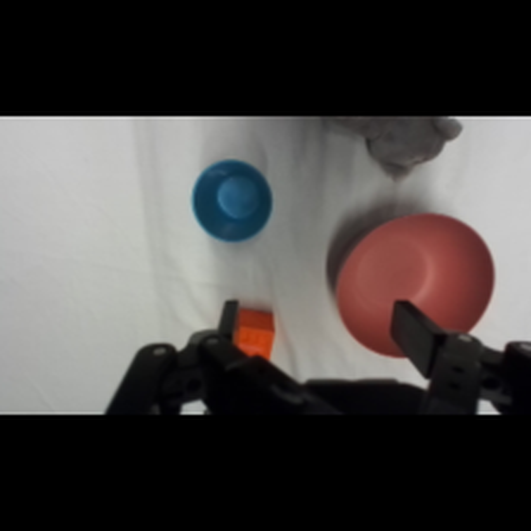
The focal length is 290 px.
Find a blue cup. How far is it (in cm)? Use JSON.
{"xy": [233, 202], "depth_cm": 35.3}
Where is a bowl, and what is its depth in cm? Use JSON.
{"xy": [437, 264], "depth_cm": 36.5}
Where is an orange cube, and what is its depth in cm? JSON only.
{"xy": [254, 330], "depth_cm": 35.2}
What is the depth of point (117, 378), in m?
0.431
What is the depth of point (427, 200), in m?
0.352
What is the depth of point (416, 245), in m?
0.364
